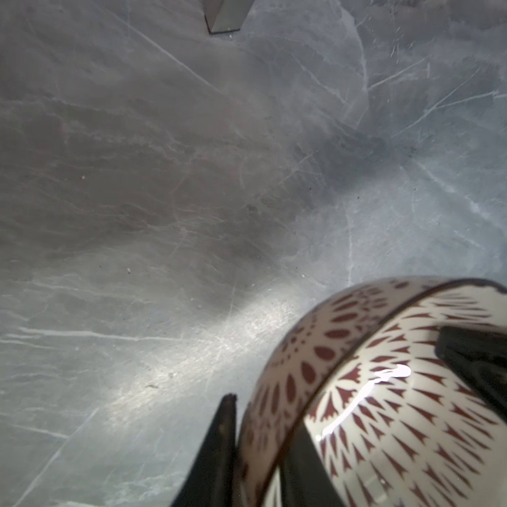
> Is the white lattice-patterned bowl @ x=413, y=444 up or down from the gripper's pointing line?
Down
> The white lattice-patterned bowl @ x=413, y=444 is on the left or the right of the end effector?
Right
